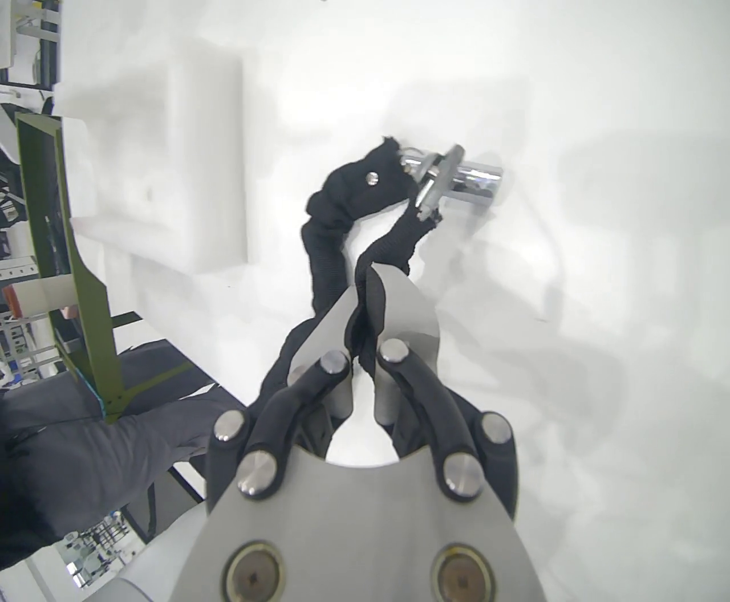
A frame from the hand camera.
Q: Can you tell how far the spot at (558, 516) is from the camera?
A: It's 16 centimetres away.
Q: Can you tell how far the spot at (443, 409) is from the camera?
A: It's 7 centimetres away.
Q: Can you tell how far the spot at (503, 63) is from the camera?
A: It's 12 centimetres away.
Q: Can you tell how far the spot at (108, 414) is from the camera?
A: It's 66 centimetres away.
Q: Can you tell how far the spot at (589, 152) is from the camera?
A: It's 11 centimetres away.
